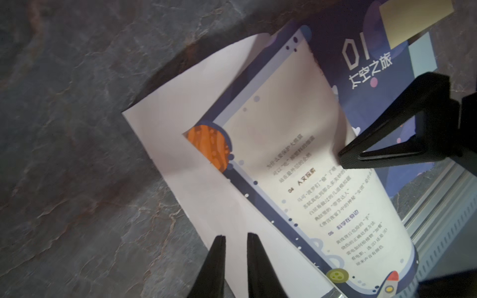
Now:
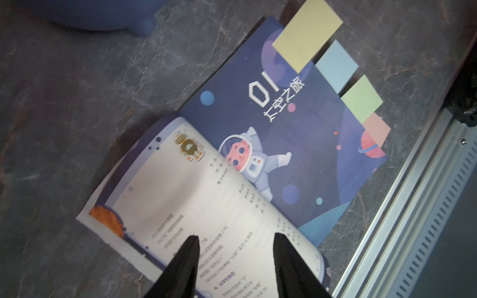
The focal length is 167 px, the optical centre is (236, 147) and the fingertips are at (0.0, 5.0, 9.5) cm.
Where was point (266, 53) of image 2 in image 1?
[370, 14]
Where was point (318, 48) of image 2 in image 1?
[416, 32]
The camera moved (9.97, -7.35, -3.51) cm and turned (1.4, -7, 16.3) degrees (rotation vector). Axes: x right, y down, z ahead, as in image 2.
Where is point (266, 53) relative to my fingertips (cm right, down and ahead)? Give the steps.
In image 1: (370, 14)
Lens distortion: small
With the camera's turn undone = (370, 14) rotated by (-1.4, 7, -16.3) degrees = (355, -29)
Parallax in x = 355 - 266 = 89 px
Pixels from centre = 355 - 236 = 119 px
Depth = (focal length × move right - pixels from centre × move ahead) / parallax = (167 × 9.97 - 119 × (-3.51)) / 89 = (1664.99 - (-417.69)) / 89 = 2082.68 / 89 = 23.4 cm
Right of the camera ≈ 4.1 cm
Down from the camera ≈ -12.3 cm
Offset = (right, down, depth) - fingertips = (4.1, -12.3, 23.4) - (0.0, 5.0, 9.5) = (4.1, -17.3, 13.9) cm
If I closed now, would that point be between the fingertips? no
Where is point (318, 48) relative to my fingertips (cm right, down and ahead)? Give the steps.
In image 1: (416, 32)
Lens distortion: small
With the camera's turn undone = (416, 32) rotated by (-1.4, 7, -16.3) degrees = (415, -32)
Parallax in x = 415 - 318 = 97 px
Pixels from centre = 415 - 236 = 179 px
Depth = (focal length × move right - pixels from centre × move ahead) / parallax = (167 × 9.97 - 179 × (-3.51)) / 97 = (1664.99 - (-628.29)) / 97 = 2293.28 / 97 = 23.6 cm
Right of the camera ≈ 11.6 cm
Down from the camera ≈ -13.2 cm
Offset = (right, down, depth) - fingertips = (11.6, -13.2, 23.6) - (0.0, 5.0, 9.5) = (11.6, -18.2, 14.1) cm
If I closed now, would that point be between the fingertips? no
